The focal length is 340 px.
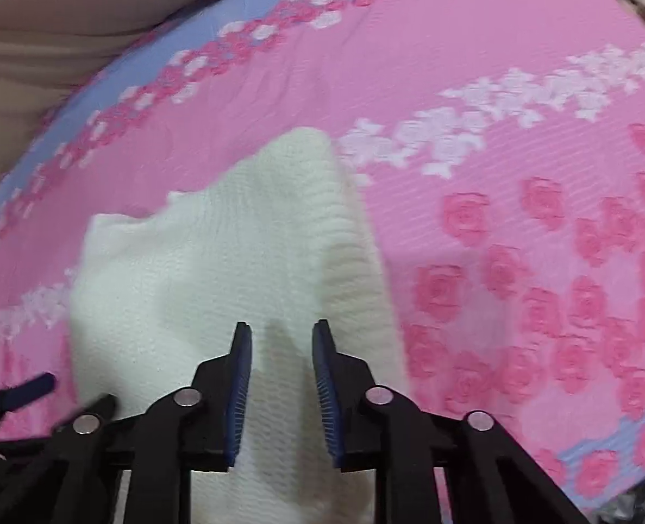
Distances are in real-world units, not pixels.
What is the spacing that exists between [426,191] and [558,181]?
100 millimetres

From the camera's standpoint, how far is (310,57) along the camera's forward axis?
0.300m

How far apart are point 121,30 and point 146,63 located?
13.4 centimetres

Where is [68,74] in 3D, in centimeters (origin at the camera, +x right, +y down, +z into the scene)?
(-53.8, -40.9, 48.5)

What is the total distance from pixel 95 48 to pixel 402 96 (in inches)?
24.69

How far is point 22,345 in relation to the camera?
0.336 metres

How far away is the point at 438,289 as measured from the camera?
0.635 feet

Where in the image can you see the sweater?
(225, 254)

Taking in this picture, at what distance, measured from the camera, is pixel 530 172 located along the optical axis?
0.639 feet

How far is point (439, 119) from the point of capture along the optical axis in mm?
233

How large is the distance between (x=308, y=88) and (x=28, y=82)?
0.693 meters

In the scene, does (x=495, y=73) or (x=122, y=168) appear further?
(x=122, y=168)

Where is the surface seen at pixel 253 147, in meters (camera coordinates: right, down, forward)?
(-0.061, -0.103, 0.285)

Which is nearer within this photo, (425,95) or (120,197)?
(425,95)

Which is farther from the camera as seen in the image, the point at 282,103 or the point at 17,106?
the point at 17,106

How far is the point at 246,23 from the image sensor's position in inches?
14.35

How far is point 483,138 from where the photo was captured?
0.216m

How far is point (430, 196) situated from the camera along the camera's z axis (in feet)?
0.721
